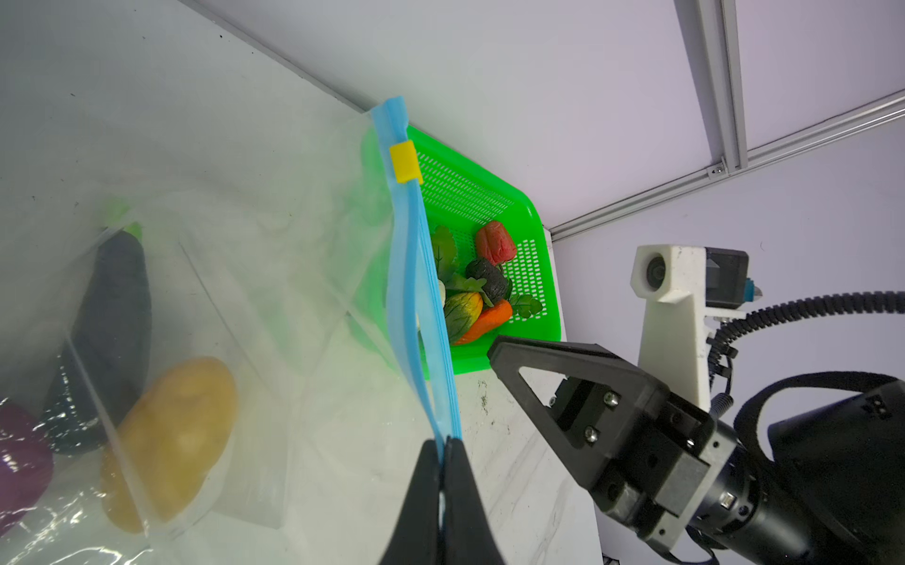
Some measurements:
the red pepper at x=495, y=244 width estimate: 6.2 cm
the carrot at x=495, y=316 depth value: 50.2 cm
